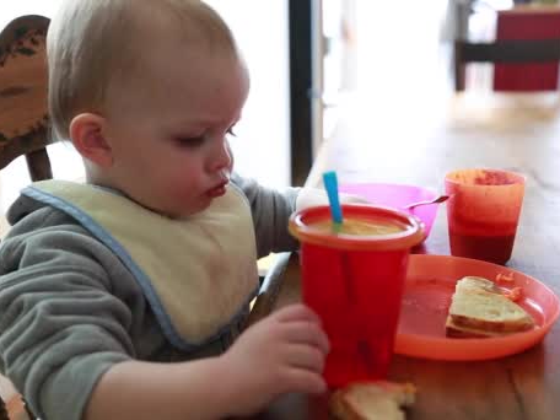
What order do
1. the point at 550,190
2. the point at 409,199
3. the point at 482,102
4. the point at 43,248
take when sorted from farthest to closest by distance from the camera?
the point at 482,102 → the point at 550,190 → the point at 409,199 → the point at 43,248

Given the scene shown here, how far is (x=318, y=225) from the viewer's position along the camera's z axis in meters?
0.56

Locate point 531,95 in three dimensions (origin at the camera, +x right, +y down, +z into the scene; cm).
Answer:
(95, -43, 249)

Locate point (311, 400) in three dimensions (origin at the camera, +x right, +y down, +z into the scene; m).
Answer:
(0.02, 0.15, 0.52)

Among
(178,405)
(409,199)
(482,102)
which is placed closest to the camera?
(178,405)

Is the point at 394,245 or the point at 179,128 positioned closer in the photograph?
the point at 394,245

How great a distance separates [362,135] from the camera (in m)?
1.68

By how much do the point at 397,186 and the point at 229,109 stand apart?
1.31ft

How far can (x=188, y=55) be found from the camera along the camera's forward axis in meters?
0.67

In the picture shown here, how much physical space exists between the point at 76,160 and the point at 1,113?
74 cm

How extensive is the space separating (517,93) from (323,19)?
4.27 feet

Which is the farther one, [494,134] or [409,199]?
[494,134]

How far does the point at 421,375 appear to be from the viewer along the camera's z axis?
1.87 feet

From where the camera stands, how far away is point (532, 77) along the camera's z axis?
4074 mm

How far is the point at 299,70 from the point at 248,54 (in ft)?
2.27

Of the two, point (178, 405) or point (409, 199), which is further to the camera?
point (409, 199)

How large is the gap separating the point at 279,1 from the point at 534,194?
2.00 m

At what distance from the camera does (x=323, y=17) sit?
3.46 meters

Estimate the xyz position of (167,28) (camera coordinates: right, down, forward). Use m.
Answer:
(-0.11, -0.19, 0.67)

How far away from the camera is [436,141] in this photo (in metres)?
1.64

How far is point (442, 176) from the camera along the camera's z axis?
1307 millimetres

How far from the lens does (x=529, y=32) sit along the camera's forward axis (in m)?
4.01

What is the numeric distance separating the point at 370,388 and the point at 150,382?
0.17 metres
